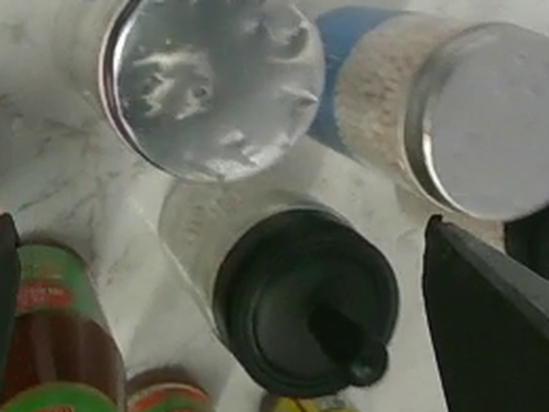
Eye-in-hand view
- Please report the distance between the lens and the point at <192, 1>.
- around 0.20 m
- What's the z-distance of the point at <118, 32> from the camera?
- around 0.20 m
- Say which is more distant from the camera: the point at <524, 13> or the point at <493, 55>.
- the point at <524, 13>
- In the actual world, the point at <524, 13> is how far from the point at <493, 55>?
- around 0.19 m
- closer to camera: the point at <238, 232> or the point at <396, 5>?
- the point at <238, 232>
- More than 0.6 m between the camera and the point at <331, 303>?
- no
